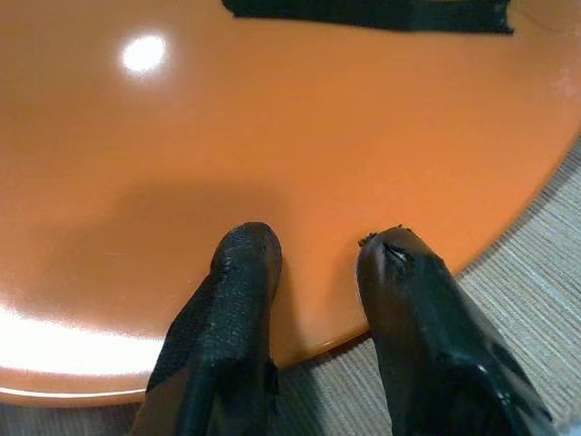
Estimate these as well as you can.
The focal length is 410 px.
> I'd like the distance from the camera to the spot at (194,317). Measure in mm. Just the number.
67
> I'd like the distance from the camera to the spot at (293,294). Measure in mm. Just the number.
104
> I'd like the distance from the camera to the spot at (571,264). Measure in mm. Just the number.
104
